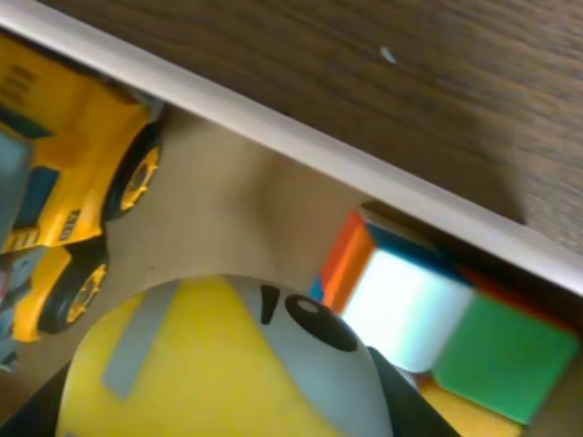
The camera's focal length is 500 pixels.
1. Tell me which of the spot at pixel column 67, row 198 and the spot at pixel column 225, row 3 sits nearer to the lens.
The spot at pixel column 67, row 198.
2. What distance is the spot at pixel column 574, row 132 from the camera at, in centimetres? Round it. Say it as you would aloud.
Sixteen centimetres.
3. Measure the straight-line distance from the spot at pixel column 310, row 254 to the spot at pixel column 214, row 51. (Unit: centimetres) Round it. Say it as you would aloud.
Seven centimetres.
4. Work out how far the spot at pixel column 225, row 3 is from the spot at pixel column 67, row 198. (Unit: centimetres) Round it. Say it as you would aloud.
Eight centimetres.
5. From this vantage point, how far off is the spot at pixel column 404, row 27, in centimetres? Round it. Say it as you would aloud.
Sixteen centimetres.
